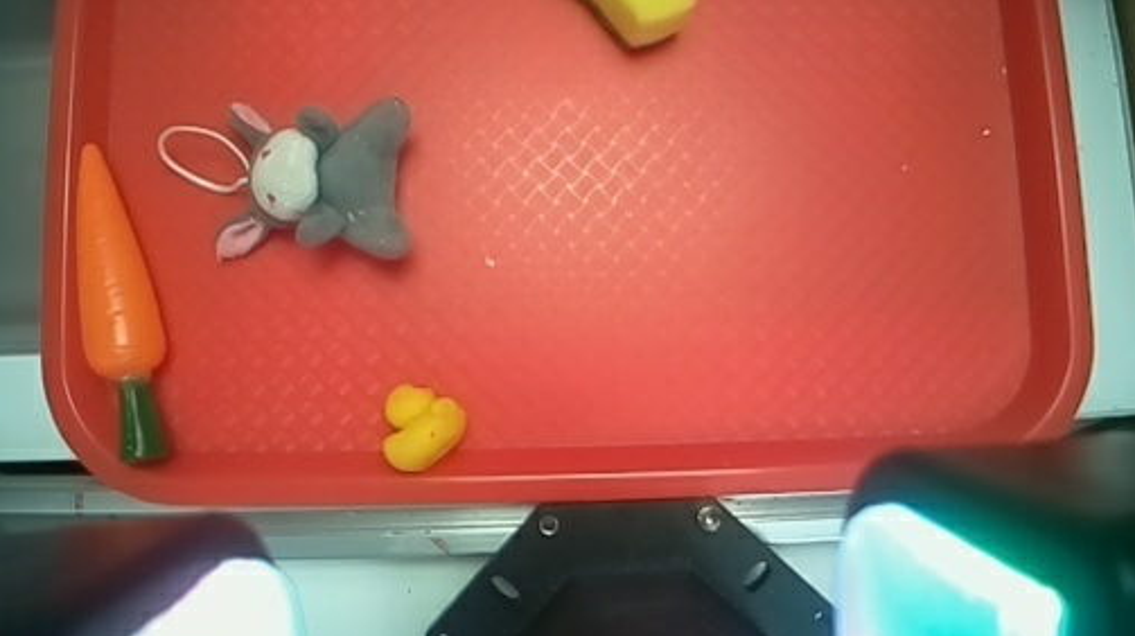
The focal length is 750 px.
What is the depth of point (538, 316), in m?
0.290
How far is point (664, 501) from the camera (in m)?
0.280
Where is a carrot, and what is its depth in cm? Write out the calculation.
Pixel: (113, 289)
Edge pixels: (100, 152), (139, 463)
Span in pixels = √((139 - 100)² + (463 - 152)²) = 313 px
Actual span ≈ 12.1 cm
Depth = focal length · actual span / span in pixels = 750 · 12.1 / 313 = 29.0 cm
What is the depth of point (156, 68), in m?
0.294
